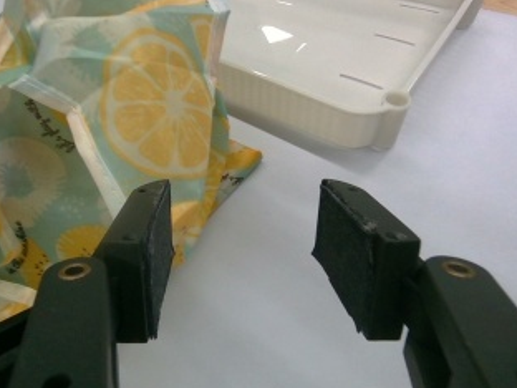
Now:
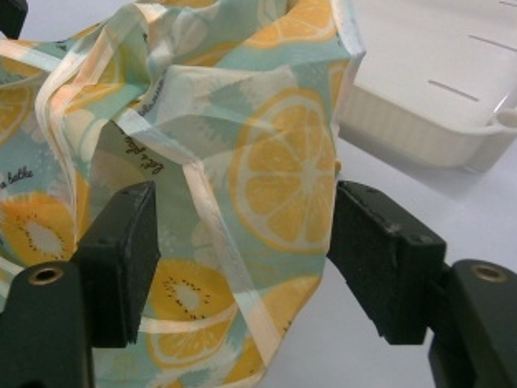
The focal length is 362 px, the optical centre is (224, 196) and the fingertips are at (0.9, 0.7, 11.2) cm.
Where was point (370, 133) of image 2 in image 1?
[288, 123]
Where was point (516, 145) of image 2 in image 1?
[408, 122]
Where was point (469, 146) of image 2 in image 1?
[368, 126]
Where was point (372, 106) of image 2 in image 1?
[284, 98]
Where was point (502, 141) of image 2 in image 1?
[395, 119]
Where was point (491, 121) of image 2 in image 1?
[382, 102]
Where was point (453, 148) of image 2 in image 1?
[355, 129]
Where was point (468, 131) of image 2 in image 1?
[362, 112]
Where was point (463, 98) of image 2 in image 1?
[368, 87]
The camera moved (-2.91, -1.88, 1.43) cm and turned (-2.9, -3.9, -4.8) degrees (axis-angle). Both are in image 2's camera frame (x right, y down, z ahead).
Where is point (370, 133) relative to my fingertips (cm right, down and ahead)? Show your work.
Match in image 1: (288, 123)
Lens distortion: small
With the camera's turn undone = (288, 123) rotated by (2.9, 3.9, 4.8) degrees = (321, 109)
Disparity in x = 321 - 370 = -49 px
Pixels from centre = 321 - 224 = 97 px
Depth = (focal length · move right - pixels from centre · move ahead) / disparity = (362 · (-2.91) - 97 · 1.43) / (-49) = (-1053.42 - 138.71) / (-49) = -1192.13 / (-49) = 24.3 cm
Right of the camera = (x - centre x) · depth / focal length = (370 - 224) · 24.3 / 362 = 9.8 cm
Down from the camera = (y - centre y) · depth / focal length = (133 - 196) · 24.3 / 362 = -4.2 cm
From the fingertips = (right, down, depth) - fingertips = (9.8, -4.2, 24.3) - (0.9, 0.7, 11.2) = (8.9, -4.9, 13.1) cm
Between the fingers? no
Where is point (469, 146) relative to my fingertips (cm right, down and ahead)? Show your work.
Match in image 1: (368, 126)
Lens distortion: small
With the camera's turn undone = (368, 126) rotated by (2.9, 3.9, 4.8) degrees = (406, 118)
Disparity in x = 406 - 469 = -63 px
Pixels from centre = 406 - 224 = 182 px
Depth = (focal length · move right - pixels from centre · move ahead) / disparity = (362 · (-2.91) - 182 · 1.43) / (-63) = (-1053.42 - 260.26) / (-63) = -1313.68 / (-63) = 20.9 cm
Right of the camera ≈ 14.4 cm
Down from the camera ≈ -2.9 cm
From the fingertips = (right, down, depth) - fingertips = (14.4, -2.9, 20.9) - (0.9, 0.7, 11.2) = (13.5, -3.6, 9.7) cm
Between the fingers? no
